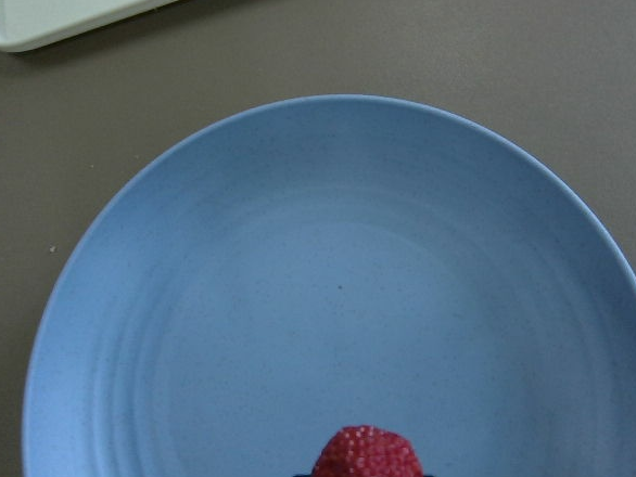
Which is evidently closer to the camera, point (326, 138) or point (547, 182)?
point (547, 182)

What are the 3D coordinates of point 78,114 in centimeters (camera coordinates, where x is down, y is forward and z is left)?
(-6.5, 26.1, 12.5)

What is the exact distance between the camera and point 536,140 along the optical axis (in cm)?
21.8

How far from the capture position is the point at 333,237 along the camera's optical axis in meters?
0.217

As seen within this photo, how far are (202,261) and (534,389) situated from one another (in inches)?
5.63

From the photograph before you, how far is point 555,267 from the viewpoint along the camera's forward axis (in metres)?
0.192

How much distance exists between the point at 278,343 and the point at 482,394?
82 millimetres

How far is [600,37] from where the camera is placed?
0.743 ft

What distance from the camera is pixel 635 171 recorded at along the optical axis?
208mm

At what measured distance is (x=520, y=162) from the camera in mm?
193

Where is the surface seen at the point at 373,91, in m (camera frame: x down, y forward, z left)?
(-0.070, 0.237, -0.027)

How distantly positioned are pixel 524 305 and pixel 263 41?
0.177 metres

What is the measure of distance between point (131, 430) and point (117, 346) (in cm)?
3.5

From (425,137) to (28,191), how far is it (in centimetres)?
19.7

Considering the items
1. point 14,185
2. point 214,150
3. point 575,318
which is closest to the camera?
point 575,318

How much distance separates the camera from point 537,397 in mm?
187

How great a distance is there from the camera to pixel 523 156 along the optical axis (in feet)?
0.631

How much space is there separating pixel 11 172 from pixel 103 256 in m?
0.094

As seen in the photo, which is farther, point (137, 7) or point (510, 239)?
point (137, 7)

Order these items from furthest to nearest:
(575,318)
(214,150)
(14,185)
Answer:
1. (14,185)
2. (214,150)
3. (575,318)

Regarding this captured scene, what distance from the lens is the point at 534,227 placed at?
195mm

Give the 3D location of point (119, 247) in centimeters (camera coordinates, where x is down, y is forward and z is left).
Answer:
(0.4, 21.2, 8.4)

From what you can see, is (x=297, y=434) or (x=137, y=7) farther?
(x=137, y=7)
